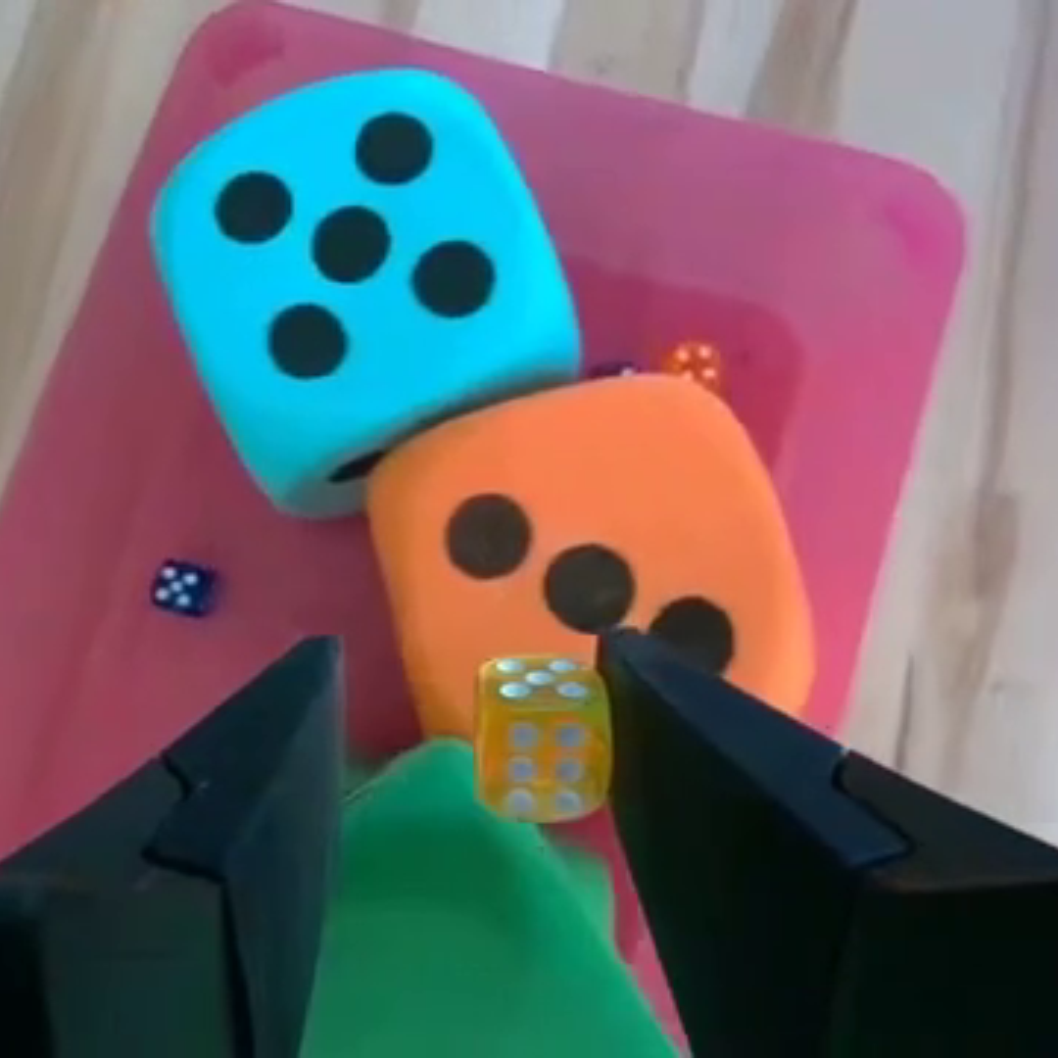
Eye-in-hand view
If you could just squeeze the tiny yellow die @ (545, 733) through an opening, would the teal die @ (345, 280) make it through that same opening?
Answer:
no
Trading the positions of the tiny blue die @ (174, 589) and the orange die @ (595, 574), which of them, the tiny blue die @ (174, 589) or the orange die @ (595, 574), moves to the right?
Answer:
the tiny blue die
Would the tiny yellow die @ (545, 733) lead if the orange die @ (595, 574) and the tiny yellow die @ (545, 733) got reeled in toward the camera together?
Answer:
yes
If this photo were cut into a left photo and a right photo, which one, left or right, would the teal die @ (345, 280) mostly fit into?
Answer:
left
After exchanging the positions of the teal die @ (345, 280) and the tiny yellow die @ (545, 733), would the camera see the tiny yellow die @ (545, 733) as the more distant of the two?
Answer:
yes
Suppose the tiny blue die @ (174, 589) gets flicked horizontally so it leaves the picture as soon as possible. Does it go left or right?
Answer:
left
